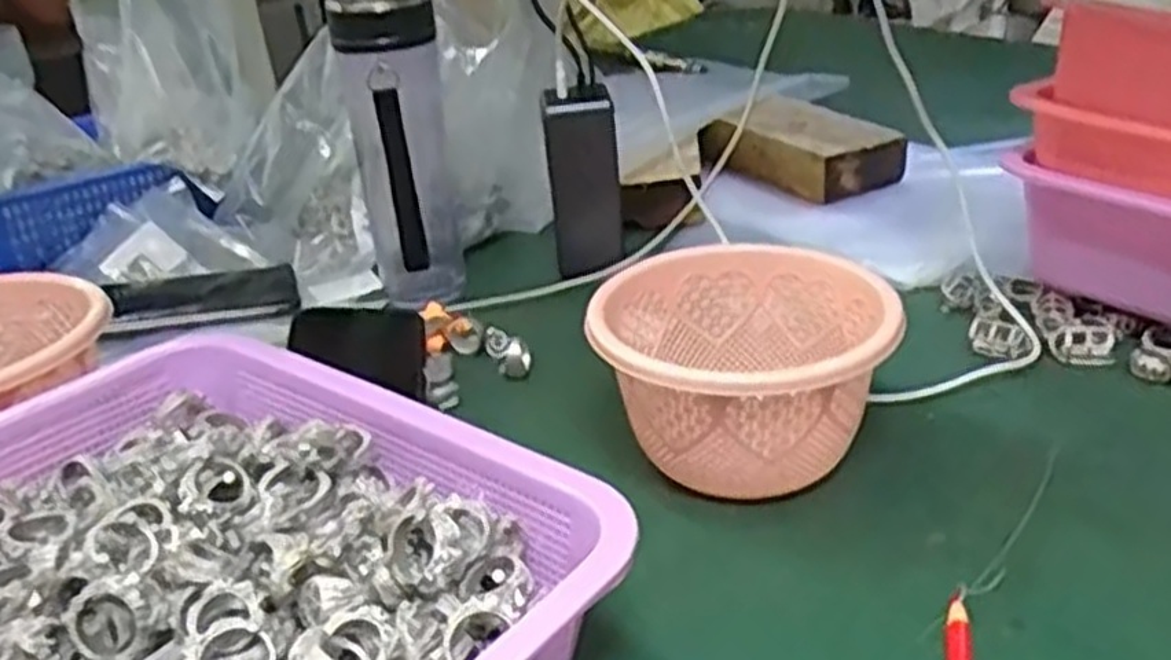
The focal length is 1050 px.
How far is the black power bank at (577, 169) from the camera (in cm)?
75.6
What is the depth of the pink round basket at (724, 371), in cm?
53.9
